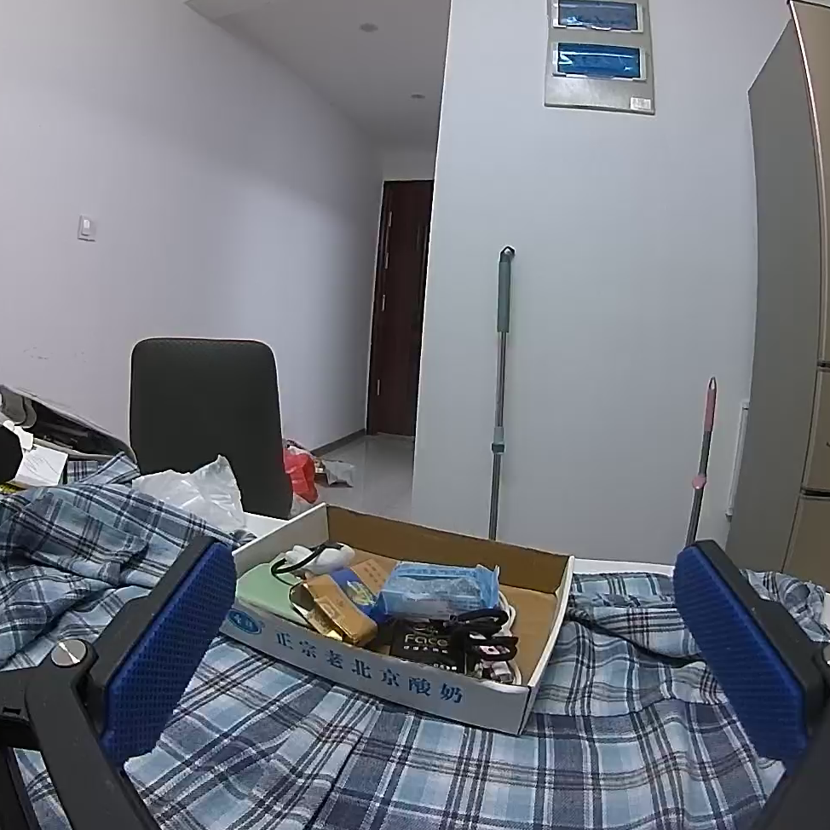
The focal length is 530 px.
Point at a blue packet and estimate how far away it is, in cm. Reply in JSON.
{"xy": [426, 592], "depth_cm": 32.9}
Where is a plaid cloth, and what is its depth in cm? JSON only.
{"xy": [313, 804], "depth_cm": 18.4}
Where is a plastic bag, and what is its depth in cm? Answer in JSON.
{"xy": [208, 492], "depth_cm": 50.6}
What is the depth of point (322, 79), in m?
2.78
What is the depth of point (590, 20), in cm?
129.0
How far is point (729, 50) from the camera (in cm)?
119.3
